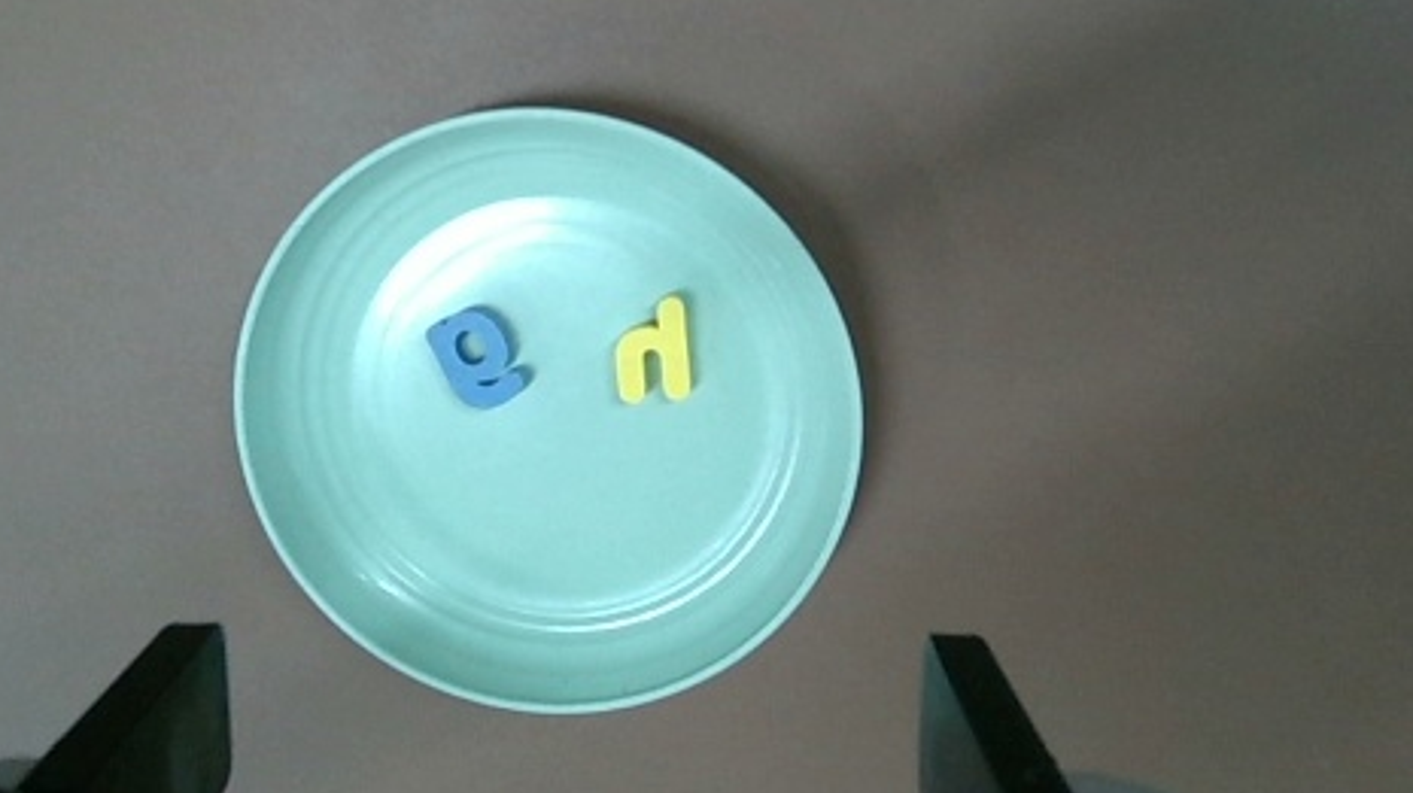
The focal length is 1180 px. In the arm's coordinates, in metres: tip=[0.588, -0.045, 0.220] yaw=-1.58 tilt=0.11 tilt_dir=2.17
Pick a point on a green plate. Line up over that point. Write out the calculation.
Green plate: pixel (557, 551)
Spot straight below the gripper: (684, 339)
Error right in the picture ≈ -0.044 m
Error up in the picture ≈ -0.075 m
Picture right, in the arm's axes = (cos(yaw), sin(yaw)) = (cos(-1.58), sin(-1.58)) = (-0.009, -1.000)
Picture up, in the arm's axes = (-sin(yaw), cos(yaw)) = (1.000, -0.009)
Move = error right · picture right + error up · picture up = -0.044 · (-0.009, -1.000) + (-0.075) · (1.000, -0.009) = (-0.075, 0.045) m
Goal = tip + move = (0.588, -0.045) + (-0.075, 0.045) = (0.513, 0.000) m
Length of the move = √((-0.075)² + 0.045²) = 0.087 m
Lined up to begin with (within 0.02 m)? 0.087 ≥ 0.02, so no
